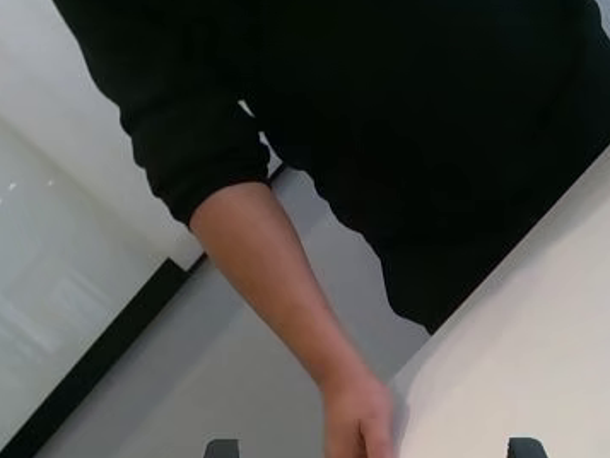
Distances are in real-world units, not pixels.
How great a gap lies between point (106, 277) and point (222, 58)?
749 millimetres

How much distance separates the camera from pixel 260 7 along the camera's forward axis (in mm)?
650

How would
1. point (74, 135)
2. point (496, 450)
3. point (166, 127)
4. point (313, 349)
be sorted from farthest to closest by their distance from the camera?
point (74, 135) → point (166, 127) → point (313, 349) → point (496, 450)

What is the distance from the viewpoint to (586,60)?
0.70 m

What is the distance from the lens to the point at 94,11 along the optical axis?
0.68m

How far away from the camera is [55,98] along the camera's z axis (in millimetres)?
1286

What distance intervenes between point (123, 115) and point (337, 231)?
28.04 inches

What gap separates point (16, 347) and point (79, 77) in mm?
533

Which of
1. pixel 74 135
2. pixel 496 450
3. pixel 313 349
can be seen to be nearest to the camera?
pixel 496 450

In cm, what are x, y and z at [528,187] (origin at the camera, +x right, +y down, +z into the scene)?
(23.6, -4.4, 70.4)

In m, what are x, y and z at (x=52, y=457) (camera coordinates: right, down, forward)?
(-0.511, 0.462, 1.335)

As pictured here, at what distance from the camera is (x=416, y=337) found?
1385mm

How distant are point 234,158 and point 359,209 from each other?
0.615 feet

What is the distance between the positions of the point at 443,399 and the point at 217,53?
15.63 inches

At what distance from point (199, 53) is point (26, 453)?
3.284ft

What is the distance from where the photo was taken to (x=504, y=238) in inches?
29.05

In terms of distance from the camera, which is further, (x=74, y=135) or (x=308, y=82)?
(x=74, y=135)

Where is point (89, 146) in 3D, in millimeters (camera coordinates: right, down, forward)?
(-405, -154, 1297)

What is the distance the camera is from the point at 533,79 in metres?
0.67

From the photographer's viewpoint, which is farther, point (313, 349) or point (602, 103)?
point (602, 103)

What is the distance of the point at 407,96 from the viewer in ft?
2.18

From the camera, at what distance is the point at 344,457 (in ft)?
1.85

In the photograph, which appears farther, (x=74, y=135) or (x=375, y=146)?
(x=74, y=135)
